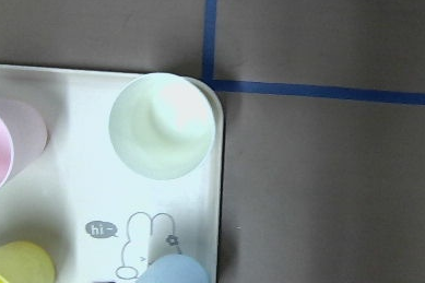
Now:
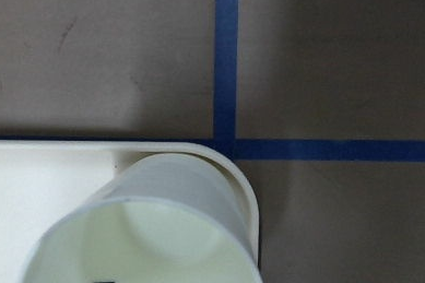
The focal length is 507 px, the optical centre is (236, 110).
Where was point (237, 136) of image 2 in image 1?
[214, 78]
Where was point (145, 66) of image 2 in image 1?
[167, 37]
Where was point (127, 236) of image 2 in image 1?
[151, 129]
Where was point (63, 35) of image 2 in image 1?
[126, 19]
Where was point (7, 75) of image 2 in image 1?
[96, 39]
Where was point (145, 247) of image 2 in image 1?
[161, 136]
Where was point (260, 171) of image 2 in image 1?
[225, 96]
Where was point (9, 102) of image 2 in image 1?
[95, 53]
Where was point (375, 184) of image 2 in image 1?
[286, 106]
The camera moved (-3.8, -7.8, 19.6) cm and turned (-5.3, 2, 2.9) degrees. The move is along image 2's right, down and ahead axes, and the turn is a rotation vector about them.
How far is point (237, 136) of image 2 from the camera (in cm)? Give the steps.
In image 1: (214, 78)
Lens distortion: small
Corrected for the turn = (214, 78) rotated by (5.3, -2, -2.9) degrees = (193, 32)
Parallax in y = 32 - 136 = -104 px
Pixels from centre = 32 - 110 = -78 px
Depth = (focal length * move down - pixels from centre * move ahead) / parallax = (507 * (-7.8) - (-78) * 19.6) / (-104) = (-3954.6 - (-1528.8)) / (-104) = -2425.8 / (-104) = 23.3 cm
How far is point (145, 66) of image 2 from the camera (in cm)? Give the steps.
In image 1: (167, 37)
Lens distortion: small
Corrected for the turn = (167, 37) rotated by (5.3, -2, -2.9) degrees = (143, -8)
Parallax in y = -8 - 66 = -74 px
Pixels from centre = -8 - 110 = -118 px
Depth = (focal length * move down - pixels from centre * move ahead) / parallax = (507 * (-7.8) - (-118) * 19.6) / (-74) = (-3954.6 - (-2312.8)) / (-74) = -1641.8 / (-74) = 22.2 cm
